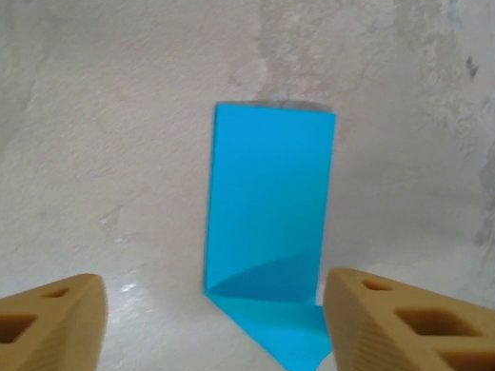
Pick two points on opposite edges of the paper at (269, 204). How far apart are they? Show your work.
Physical size: about 15.4 cm
Edge pixels: (267, 350), (272, 104)
Size in the image = sqrt((272 - 267)^2 + (350 - 104)^2) = 246 px
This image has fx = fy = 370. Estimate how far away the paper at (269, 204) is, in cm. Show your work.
Depth = focal length * physical size / size in the image = 370 * 15.4 / 246 = 23.2 cm
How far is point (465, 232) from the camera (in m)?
0.43
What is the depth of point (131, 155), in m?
0.16
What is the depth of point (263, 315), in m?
0.22
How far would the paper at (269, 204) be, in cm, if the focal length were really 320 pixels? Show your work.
Depth = focal length * physical size / size in the image = 320 * 15.4 / 246 = 20.0 cm
